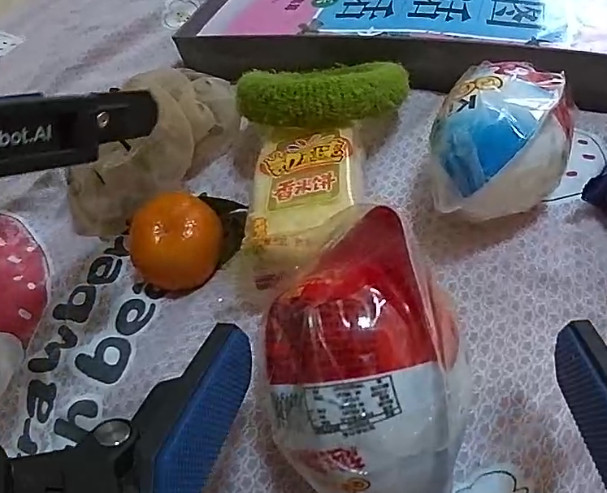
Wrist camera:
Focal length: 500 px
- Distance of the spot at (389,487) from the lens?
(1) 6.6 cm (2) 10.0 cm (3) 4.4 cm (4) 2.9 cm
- 2
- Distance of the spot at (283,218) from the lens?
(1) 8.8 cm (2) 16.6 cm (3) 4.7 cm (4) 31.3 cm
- 2
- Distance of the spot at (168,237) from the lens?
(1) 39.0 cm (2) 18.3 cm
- 2
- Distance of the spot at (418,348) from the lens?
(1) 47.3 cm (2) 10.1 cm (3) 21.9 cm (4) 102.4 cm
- 2
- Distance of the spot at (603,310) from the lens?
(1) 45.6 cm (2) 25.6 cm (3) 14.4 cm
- 3
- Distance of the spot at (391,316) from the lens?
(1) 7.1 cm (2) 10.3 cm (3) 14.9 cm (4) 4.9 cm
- 2
